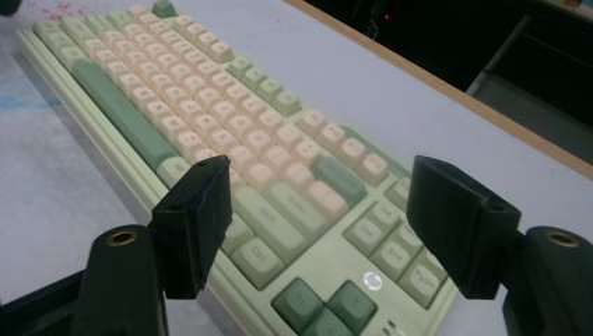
Prompt: Let's figure out how wide the Ctrl key near [260, 265] is. Answer in a sentence.
Response: Width-wise, the Ctrl key near [260, 265] comes in at 0.021 m.

Prompt: What's the depth to the Ctrl key near [260, 265]? Answer in a sentence.
Response: Along the camera's viewing axis, the Ctrl key near [260, 265] is 0.148 m out.

